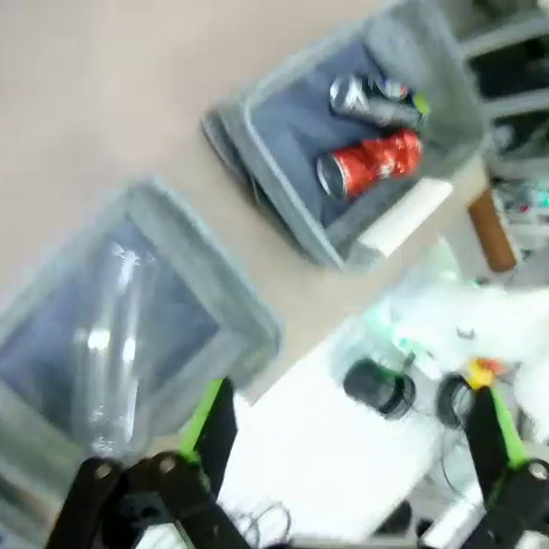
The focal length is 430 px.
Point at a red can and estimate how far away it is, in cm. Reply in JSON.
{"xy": [349, 170], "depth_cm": 45.4}
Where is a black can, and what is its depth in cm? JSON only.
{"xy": [386, 103], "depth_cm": 47.1}
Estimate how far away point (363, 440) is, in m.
0.784
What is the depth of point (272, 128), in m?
0.457
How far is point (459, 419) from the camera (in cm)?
88.1
